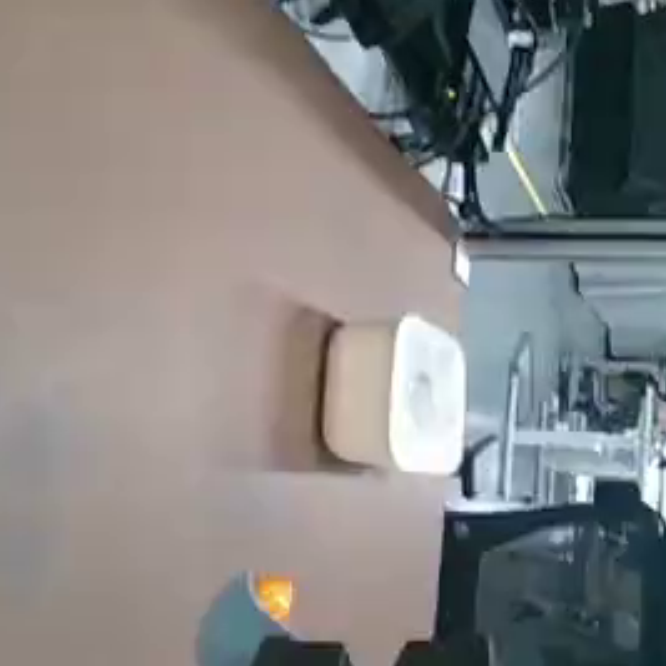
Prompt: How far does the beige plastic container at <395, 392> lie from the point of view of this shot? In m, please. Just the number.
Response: 0.707

